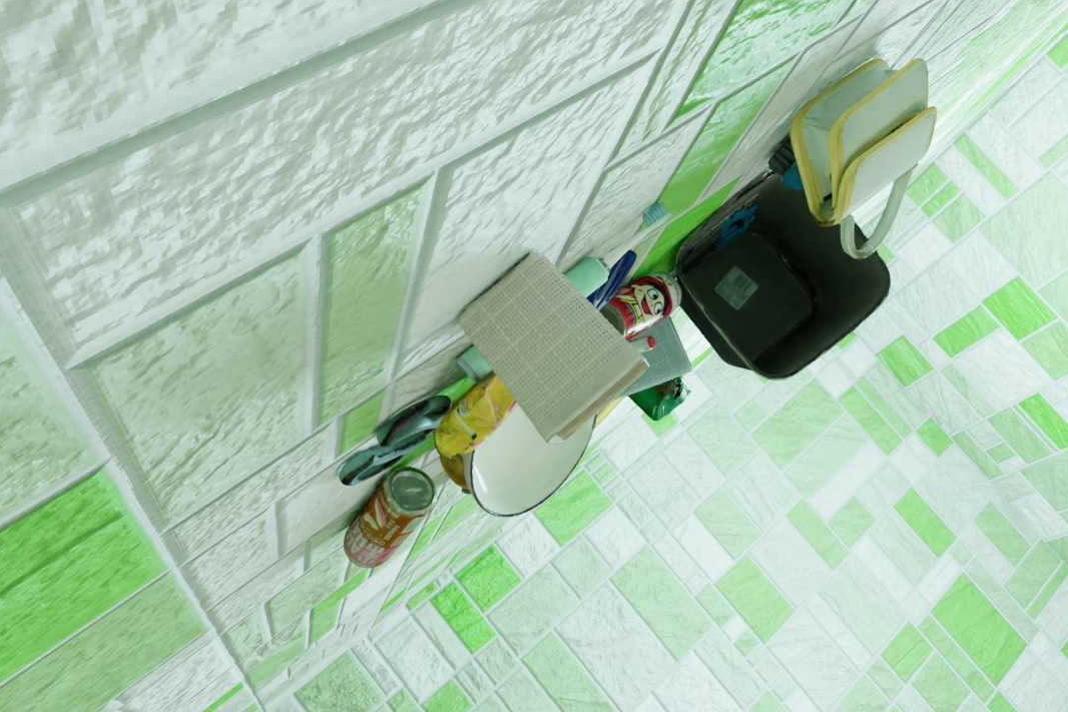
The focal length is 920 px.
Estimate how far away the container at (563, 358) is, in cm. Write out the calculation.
Edges: (494, 282), (602, 408)
Real size ≈ 12.1 cm
Apparent size = √((602 - 494)² + (408 - 282)²) = 166 px
Distance = focal length · real size / apparent size = 920 · 12.1 / 166 = 67.1 cm
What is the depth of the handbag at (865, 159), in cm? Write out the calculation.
Edges: (926, 64), (841, 244)
Real size ≈ 20.0 cm
Apparent size = √((926 - 841)² + (244 - 64)²) = 199 px
Distance = focal length · real size / apparent size = 920 · 20.0 / 199 = 92.5 cm
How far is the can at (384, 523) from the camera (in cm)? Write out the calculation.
Edges: (424, 471), (354, 564)
Real size ≈ 12.3 cm
Apparent size = √((424 - 354)² + (564 - 471)²) = 116 px
Distance = focal length · real size / apparent size = 920 · 12.3 / 116 = 97.6 cm
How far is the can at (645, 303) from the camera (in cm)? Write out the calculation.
Edges: (608, 321), (676, 280)
Real size ≈ 8.5 cm
Apparent size = √((676 - 608)² + (321 - 280)²) = 79 px
Distance = focal length · real size / apparent size = 920 · 8.5 / 79 = 99.0 cm
